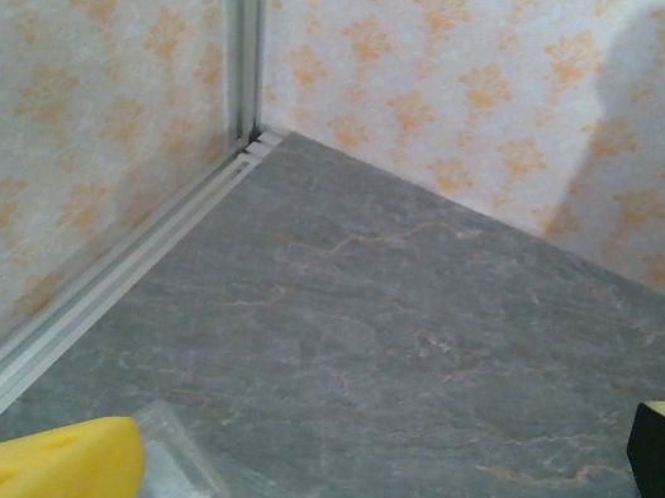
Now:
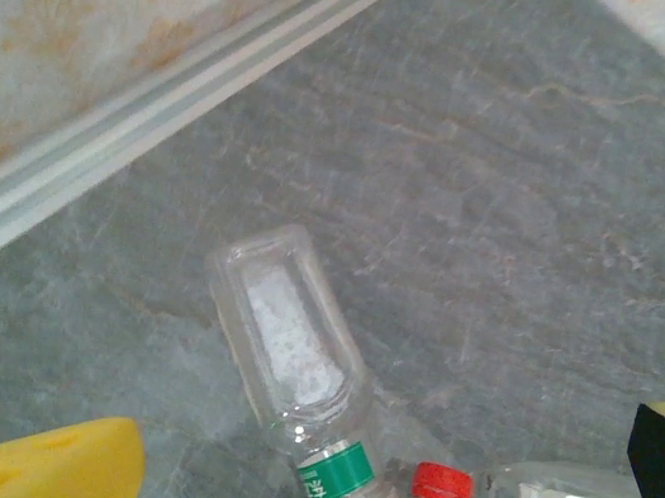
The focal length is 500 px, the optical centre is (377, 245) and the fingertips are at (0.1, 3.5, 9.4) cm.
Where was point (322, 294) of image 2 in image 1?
[187, 446]
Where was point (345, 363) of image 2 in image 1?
[210, 491]
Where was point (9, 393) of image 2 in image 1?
out of view
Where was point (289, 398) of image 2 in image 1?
out of view
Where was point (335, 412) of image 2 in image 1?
out of view
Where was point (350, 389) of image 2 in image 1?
out of view
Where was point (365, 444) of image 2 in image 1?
out of view
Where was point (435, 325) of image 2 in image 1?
[295, 444]
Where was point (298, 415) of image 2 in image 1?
out of view
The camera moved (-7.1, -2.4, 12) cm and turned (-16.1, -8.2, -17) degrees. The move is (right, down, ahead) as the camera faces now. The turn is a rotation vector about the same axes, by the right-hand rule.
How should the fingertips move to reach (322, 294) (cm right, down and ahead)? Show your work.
In image 1: (187, 446)
Lens distortion: small
With the camera's turn undone = (187, 446) rotated by (16.1, 8.2, 17) degrees = (247, 245)
Disparity in x = 247 - 322 = -75 px
Pixels from centre = 247 - 377 = -130 px
Depth = (focal length · move right - pixels from centre · move ahead) / disparity = (500 · (-7.1) - (-130) · 12) / (-75) = (-3550 - (-1560)) / (-75) = -1990 / (-75) = 26.5 cm
Right of the camera = (x - centre x) · depth / focal length = (322 - 377) · 26.5 / 500 = -2.9 cm
Down from the camera = (y - centre y) · depth / focal length = (294 - 245) · 26.5 / 500 = 2.6 cm
Offset = (right, down, depth) - fingertips = (-2.9, 2.6, 26.5) - (0.1, 3.5, 9.4) = (-3.0, -0.9, 17.1) cm
Between the fingers? no
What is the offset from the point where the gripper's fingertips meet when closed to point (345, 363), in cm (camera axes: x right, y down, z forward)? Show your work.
In image 1: (210, 491)
Lens distortion: small
With the camera's turn undone = (210, 491) rotated by (16.1, 8.2, 17) degrees = (258, 288)
Disparity in x = 258 - 345 = -87 px
Pixels from centre = 258 - 377 = -119 px
Depth = (focal length · move right - pixels from centre · move ahead) / disparity = (500 · (-7.1) - (-119) · 12) / (-87) = (-3550 - (-1428)) / (-87) = -2122 / (-87) = 24.4 cm
Right of the camera = (x - centre x) · depth / focal length = (345 - 377) · 24.4 / 500 = -1.6 cm
Down from the camera = (y - centre y) · depth / focal length = (363 - 245) · 24.4 / 500 = 5.8 cm
Offset = (right, down, depth) - fingertips = (-1.6, 5.8, 24.4) - (0.1, 3.5, 9.4) = (-1.7, 2.3, 15.0) cm
Between the fingers? no
